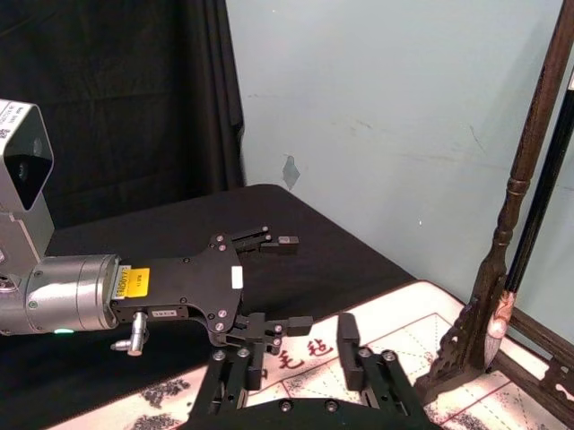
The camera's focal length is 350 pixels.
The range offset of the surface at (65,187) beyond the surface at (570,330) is 42.6cm.
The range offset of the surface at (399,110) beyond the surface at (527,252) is 22.1cm.
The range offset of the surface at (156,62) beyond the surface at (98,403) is 45.6cm.
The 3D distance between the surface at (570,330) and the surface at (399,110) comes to 29.7cm.
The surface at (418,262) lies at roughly 47.5cm from the camera.
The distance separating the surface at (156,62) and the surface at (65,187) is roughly 33.9cm.
